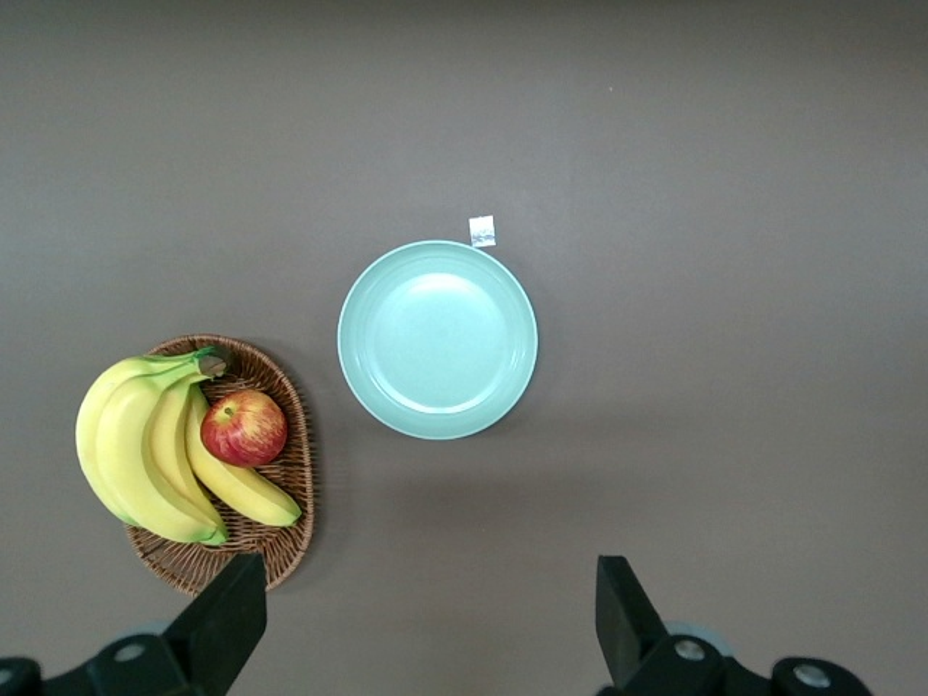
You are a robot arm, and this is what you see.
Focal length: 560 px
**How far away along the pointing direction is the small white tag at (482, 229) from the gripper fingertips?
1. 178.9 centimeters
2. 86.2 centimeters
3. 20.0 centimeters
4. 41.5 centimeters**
4. 41.5 centimeters

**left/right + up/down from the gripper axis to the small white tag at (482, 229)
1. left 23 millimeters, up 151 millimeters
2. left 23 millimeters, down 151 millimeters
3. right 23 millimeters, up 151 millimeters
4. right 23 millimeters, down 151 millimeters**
3. right 23 millimeters, up 151 millimeters

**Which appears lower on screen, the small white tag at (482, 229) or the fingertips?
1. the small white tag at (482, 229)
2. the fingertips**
2. the fingertips

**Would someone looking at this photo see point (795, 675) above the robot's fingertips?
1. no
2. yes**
1. no

